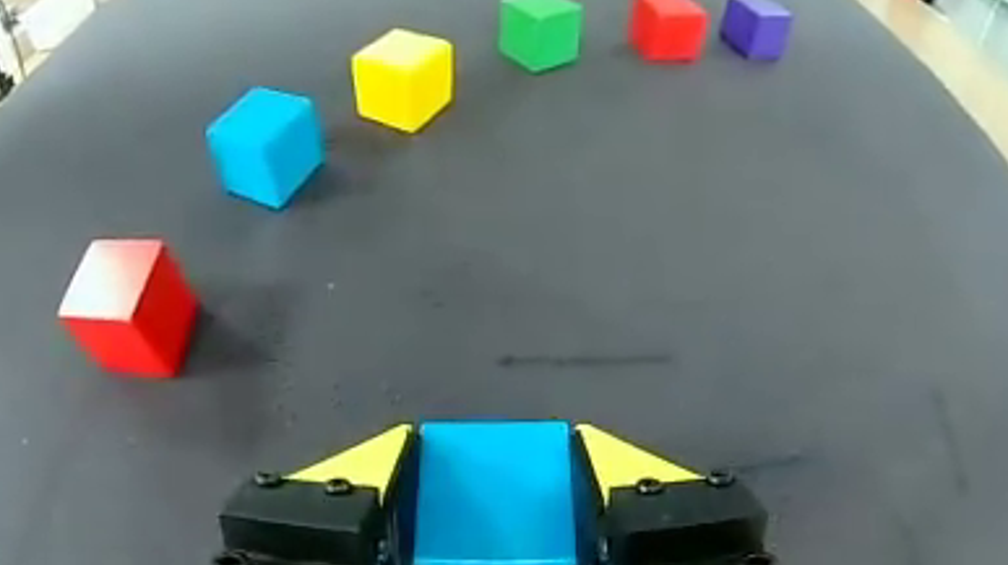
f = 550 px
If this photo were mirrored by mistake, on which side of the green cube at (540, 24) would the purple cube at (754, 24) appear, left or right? left
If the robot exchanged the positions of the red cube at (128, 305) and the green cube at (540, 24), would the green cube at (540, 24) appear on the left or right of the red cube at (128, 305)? left
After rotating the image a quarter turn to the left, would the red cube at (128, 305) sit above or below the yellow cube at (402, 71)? below
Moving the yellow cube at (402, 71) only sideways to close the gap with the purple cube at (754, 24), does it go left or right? right
